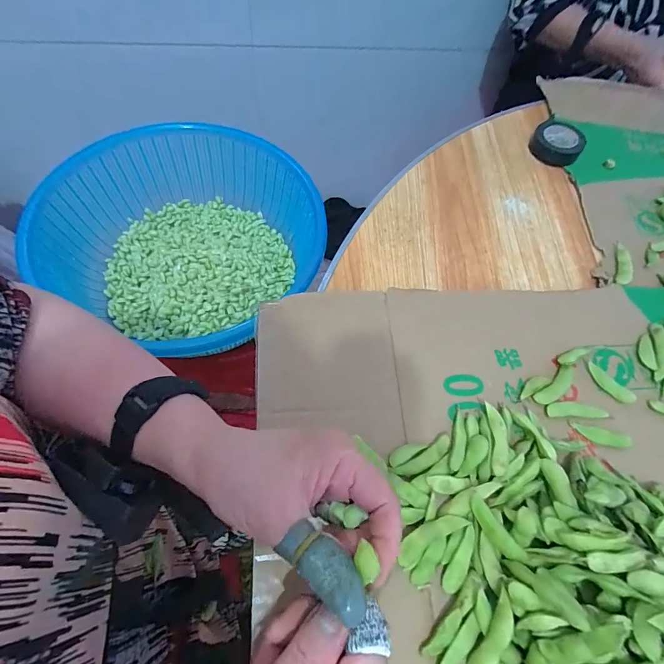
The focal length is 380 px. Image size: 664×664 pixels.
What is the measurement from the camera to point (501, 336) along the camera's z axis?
349 mm

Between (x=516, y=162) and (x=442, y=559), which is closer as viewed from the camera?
(x=442, y=559)

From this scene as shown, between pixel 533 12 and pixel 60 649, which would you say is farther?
pixel 533 12

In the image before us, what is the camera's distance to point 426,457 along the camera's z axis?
11.39 inches

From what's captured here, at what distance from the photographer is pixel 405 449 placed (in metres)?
0.294

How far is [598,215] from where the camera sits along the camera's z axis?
0.439 metres

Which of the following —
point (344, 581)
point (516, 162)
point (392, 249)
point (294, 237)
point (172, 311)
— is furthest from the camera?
point (294, 237)

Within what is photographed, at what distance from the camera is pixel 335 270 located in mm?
374

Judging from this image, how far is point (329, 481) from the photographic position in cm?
20.8

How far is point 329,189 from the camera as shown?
4.411ft

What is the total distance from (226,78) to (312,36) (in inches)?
17.18

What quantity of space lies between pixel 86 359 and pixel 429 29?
60.89 inches

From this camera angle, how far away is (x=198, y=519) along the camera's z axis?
0.446 metres

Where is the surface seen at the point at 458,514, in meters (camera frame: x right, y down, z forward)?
(0.089, 0.128, 0.269)

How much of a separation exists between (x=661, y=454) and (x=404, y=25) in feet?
4.679

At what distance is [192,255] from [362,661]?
55.3 cm

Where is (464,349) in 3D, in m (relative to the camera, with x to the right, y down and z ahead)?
(0.118, 0.015, 0.341)

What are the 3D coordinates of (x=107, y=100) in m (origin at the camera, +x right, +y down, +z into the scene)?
(-0.546, -0.561, 0.928)

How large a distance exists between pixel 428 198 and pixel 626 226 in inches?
8.89

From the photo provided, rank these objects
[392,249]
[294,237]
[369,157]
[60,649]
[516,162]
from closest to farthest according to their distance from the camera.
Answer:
[60,649] → [392,249] → [516,162] → [294,237] → [369,157]

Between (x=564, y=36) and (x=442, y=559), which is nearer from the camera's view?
(x=442, y=559)

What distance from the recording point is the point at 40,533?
211mm

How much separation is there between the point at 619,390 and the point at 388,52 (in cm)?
88.8
